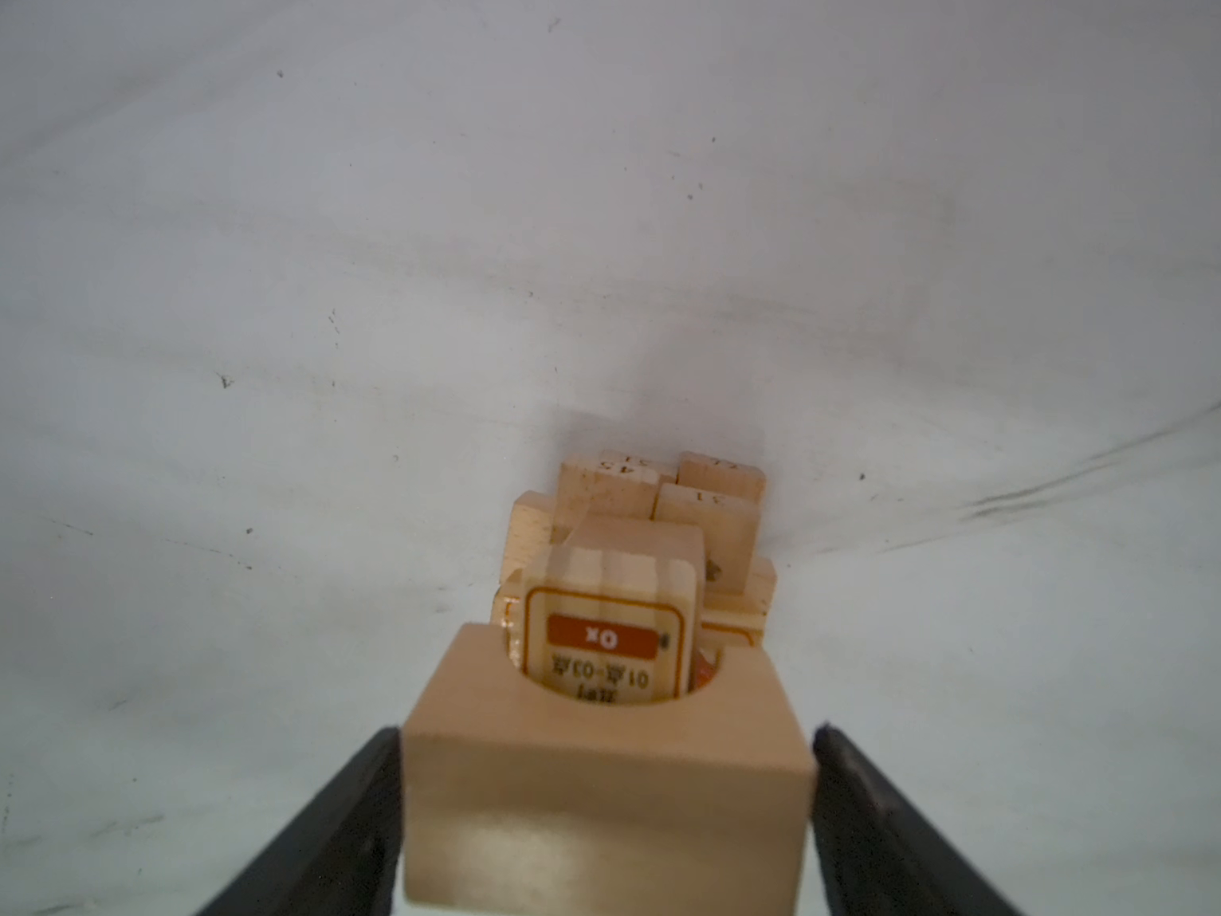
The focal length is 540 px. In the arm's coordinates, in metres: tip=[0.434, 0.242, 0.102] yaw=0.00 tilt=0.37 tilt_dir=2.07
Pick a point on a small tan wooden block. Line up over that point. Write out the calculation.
Small tan wooden block: pixel (606, 835)
Going straight down, the gripper lands at: (600, 759)
Error right in the image: about 0.003 m
Error up in the image: about 0.000 m
Image right, in the arm's axes = (cos(yaw), sin(yaw)) = (cos(0.00), sin(0.00)) = (1.000, 0.000)
Image up, in the arm's axes = (-sin(yaw), cos(yaw)) = (0.000, 1.000)
Move = error right * image right + error up * image up = 0.003 * (1.000, 0.000) + 0.000 * (0.000, 1.000) = (0.003, 0.000) m
Target = tip + move = (0.434, 0.242) + (0.003, 0.000) = (0.437, 0.242) m
Distance to move = sqrt(0.003^2 + 0.000^2) = 0.003 m
Lined up before moving (within 0.02 m)? 0.003 < 0.02, so yes
